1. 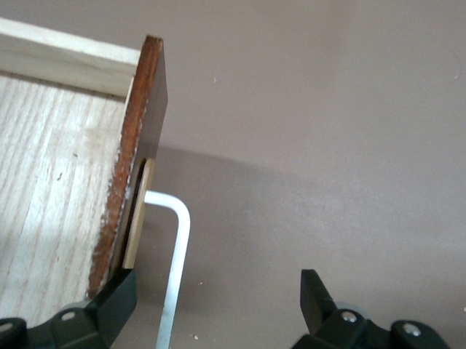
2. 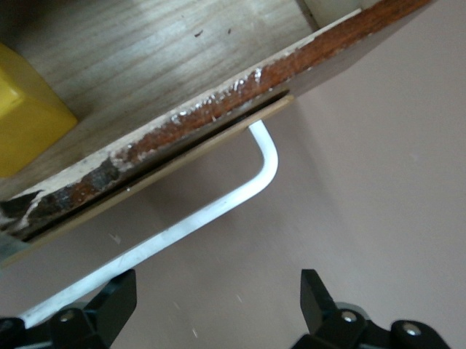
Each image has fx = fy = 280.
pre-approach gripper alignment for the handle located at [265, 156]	27 millimeters right, 74 millimeters up
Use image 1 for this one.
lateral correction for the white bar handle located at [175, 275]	25 millimeters left
